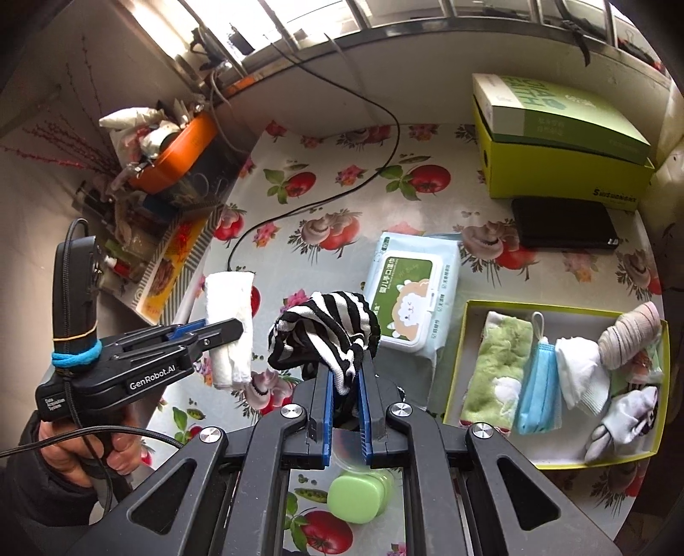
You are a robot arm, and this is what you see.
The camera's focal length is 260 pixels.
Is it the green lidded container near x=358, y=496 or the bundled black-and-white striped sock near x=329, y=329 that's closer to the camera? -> It's the bundled black-and-white striped sock.
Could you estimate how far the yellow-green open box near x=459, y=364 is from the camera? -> Approximately 23.7 cm.
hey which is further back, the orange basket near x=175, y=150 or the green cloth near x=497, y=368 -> The orange basket is further.
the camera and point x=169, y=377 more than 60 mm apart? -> yes
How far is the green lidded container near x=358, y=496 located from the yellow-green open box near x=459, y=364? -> Roughly 15.8 cm.
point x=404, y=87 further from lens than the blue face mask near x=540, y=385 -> yes
